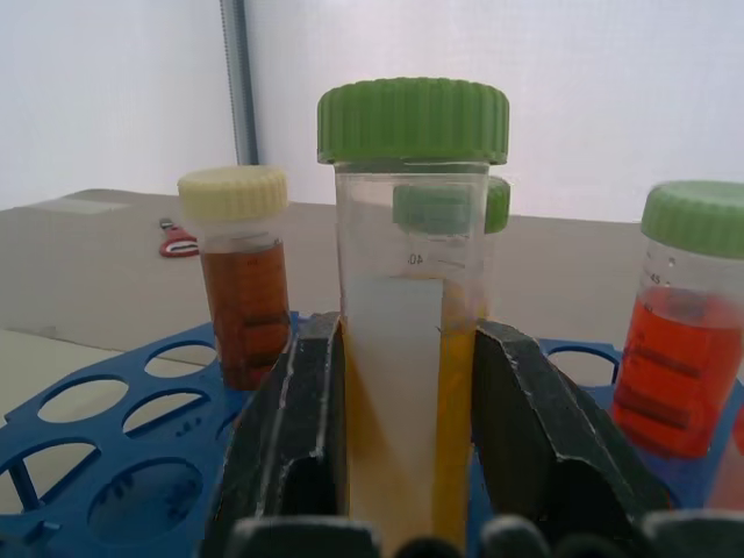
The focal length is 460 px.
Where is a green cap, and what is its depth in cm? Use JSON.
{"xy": [403, 116], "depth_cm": 6.9}
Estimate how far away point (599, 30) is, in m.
0.670
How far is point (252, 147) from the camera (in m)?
0.916
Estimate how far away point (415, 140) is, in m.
0.070
